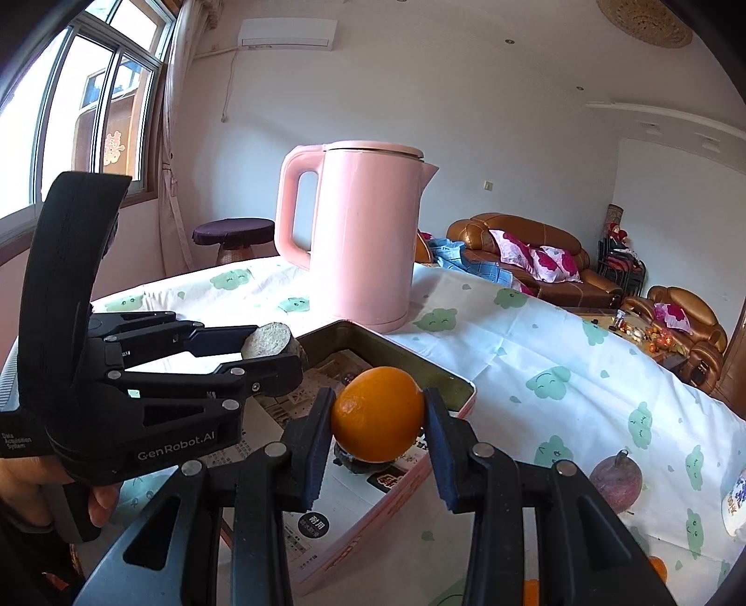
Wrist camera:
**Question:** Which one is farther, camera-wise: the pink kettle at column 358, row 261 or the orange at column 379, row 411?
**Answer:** The pink kettle lies farther out.

